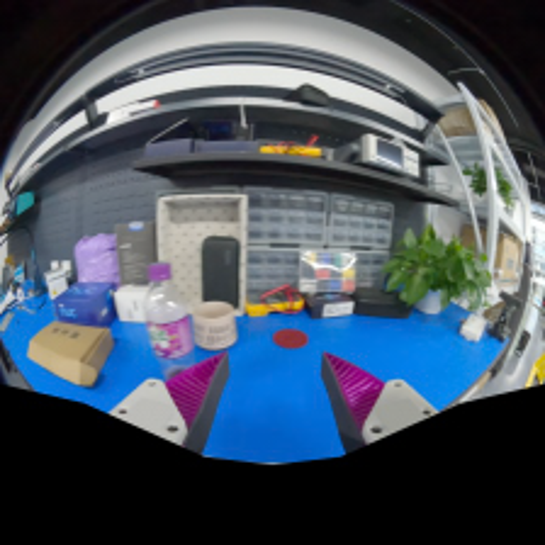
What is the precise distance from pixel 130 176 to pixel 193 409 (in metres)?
0.95

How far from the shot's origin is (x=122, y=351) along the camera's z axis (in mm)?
383

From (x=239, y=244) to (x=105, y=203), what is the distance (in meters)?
0.70

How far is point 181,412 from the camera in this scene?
0.247 ft

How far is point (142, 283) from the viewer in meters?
0.57

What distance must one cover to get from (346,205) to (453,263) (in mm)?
409

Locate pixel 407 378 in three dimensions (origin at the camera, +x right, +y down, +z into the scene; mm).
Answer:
(282, 224, 335)

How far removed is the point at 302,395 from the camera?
1.076 ft

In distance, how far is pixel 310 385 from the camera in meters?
0.35

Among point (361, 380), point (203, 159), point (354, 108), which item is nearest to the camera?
point (361, 380)

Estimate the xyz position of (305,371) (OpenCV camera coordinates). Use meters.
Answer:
(0.065, 0.201, 0.395)

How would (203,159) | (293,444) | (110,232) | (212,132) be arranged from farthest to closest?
(110,232) → (212,132) → (203,159) → (293,444)

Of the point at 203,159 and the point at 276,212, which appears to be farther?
the point at 276,212

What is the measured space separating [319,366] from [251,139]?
70.6cm

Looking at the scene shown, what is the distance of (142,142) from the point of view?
2.108 ft

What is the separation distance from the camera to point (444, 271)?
505mm

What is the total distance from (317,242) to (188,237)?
41.6 cm

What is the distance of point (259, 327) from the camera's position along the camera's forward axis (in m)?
0.57

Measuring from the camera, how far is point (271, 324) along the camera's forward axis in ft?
1.91

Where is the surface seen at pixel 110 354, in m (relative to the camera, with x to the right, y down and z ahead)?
(-0.384, 0.195, 0.360)

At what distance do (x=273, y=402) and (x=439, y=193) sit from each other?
31.53 inches

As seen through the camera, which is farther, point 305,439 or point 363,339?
point 363,339
